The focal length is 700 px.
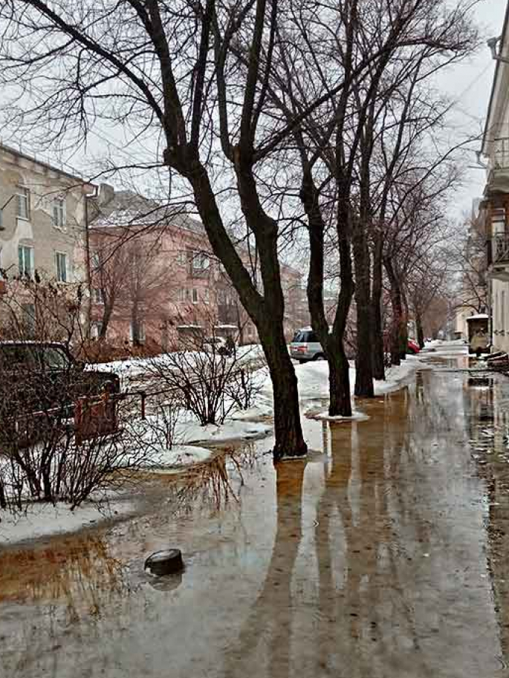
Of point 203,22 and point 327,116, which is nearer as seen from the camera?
point 203,22

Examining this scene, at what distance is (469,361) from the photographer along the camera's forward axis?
3194 cm

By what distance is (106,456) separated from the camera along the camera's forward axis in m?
6.13

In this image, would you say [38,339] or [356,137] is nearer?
[38,339]

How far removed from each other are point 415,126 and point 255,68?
9.95 metres

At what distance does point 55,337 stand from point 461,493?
397cm

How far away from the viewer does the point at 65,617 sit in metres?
3.79

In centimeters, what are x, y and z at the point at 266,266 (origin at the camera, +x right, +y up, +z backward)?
(15, 89, -870)

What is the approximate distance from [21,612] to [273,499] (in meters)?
2.99

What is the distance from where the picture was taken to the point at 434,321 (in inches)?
2978

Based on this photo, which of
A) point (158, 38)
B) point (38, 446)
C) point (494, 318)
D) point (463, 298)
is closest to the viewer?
point (38, 446)

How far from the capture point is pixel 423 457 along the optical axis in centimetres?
842

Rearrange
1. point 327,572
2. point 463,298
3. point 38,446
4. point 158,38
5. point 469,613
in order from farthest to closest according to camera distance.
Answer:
point 463,298 → point 158,38 → point 38,446 → point 327,572 → point 469,613

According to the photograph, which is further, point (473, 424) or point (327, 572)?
point (473, 424)

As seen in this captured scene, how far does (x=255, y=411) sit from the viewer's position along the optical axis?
13450mm

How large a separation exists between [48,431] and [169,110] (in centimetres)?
406

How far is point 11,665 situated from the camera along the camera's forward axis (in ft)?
10.5

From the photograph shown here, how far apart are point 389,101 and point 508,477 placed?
969 centimetres

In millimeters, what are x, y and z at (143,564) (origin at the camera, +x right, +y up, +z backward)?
(-758, -1537, -4676)

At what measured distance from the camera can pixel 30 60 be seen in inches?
301

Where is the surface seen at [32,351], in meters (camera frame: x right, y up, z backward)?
(-1.90, -0.11, -5.93)

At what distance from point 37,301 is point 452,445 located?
5760mm

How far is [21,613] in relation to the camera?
3.86 meters
